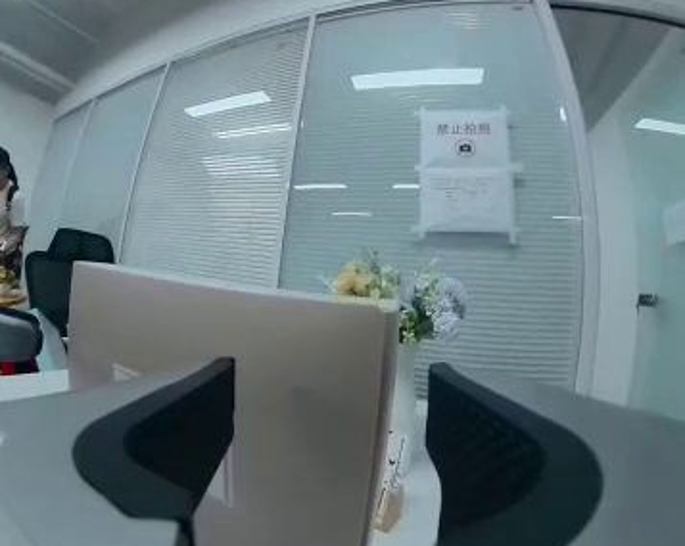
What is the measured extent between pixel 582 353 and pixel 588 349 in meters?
0.02

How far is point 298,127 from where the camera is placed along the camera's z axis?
1.10m

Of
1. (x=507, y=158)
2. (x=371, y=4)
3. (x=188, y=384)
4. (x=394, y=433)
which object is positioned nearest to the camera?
(x=188, y=384)

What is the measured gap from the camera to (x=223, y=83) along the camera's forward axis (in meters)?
1.26

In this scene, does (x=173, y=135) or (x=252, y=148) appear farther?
(x=173, y=135)

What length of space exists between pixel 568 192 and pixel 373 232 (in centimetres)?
69.2

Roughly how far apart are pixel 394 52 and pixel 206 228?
44.62 inches

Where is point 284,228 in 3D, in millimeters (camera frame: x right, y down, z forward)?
(-223, -168, 1101)

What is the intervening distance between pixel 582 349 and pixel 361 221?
851 millimetres

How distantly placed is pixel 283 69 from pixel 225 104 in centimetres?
34.8

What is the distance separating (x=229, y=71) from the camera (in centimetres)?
125.6

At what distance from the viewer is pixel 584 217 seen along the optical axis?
2.560 feet

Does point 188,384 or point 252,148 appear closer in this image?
point 188,384

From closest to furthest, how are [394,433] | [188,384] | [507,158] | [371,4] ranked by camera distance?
[188,384] → [394,433] → [507,158] → [371,4]

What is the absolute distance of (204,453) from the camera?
0.244 ft

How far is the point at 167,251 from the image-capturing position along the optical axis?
130.1 cm

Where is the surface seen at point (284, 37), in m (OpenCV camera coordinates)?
(-0.293, -1.185, 1.161)

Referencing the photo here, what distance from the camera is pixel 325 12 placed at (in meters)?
1.07

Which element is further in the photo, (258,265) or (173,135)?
(173,135)

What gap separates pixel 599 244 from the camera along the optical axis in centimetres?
76.7

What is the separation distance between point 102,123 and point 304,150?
6.181 feet

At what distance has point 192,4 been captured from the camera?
4.671ft

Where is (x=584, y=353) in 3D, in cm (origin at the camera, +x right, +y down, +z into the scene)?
(75.6, 28.0, 77.2)
